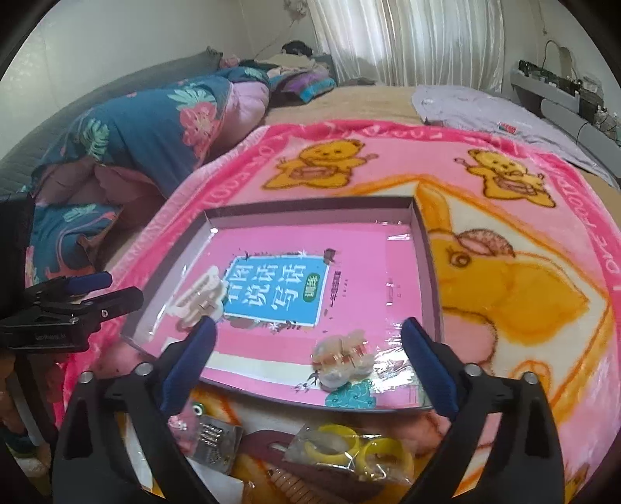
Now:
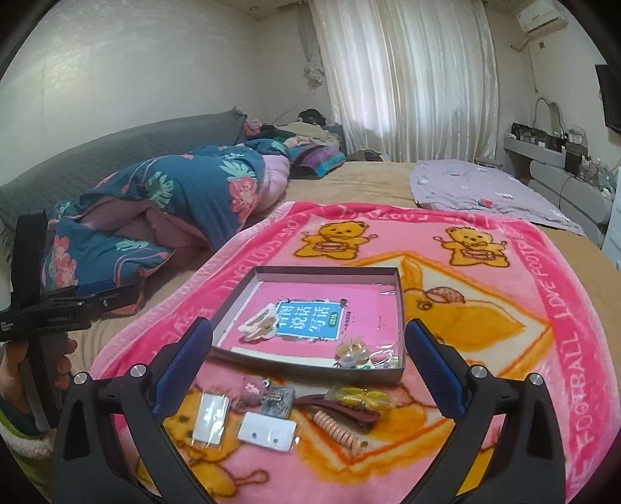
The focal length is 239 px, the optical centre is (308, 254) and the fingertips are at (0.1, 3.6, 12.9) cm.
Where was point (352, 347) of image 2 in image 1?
[341, 354]
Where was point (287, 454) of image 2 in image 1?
out of view
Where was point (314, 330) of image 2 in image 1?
[279, 308]
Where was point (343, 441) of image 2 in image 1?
out of view
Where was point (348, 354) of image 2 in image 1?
[334, 369]
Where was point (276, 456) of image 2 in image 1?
out of view
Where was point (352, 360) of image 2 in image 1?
[342, 378]
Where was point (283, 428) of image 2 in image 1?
[225, 489]
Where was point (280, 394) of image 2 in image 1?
[217, 435]
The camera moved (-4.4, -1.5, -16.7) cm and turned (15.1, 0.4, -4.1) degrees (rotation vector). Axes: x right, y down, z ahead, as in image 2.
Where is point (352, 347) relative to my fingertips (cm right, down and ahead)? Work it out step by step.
In image 1: (341, 354)
Lens distortion: small
With the camera's turn undone = (341, 354) rotated by (-15.1, -0.4, 4.1) degrees = (334, 442)
Disparity in y = 442 - 347 = 95 px
Pixels from centre = 442 - 254 = 188 px
Depth = (focal length · move down - pixels from centre · move ahead) / disparity = (239 · (-1.5) - 188 · (-16.7)) / 95 = (-358.5 - (-3139.6)) / 95 = 2781.1 / 95 = 29.3 cm
Right of the camera ≈ 5.8 cm
Down from the camera ≈ 12.1 cm
From the fingertips = (right, down, depth) - fingertips = (5.8, 12.1, 29.3) - (0.1, 3.6, 12.9) = (5.7, 8.5, 16.4) cm
Between the fingers? no
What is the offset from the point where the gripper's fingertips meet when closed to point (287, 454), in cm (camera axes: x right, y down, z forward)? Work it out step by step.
In image 1: out of view, so can't triangulate
Estimated depth ≈ 19.5 cm
Right of the camera ≈ -2.3 cm
Down from the camera ≈ 22.4 cm
From the fingertips = (right, down, depth) - fingertips = (-2.3, 22.4, 19.5) - (0.1, 3.6, 12.9) = (-2.4, 18.8, 6.6) cm
Between the fingers? no
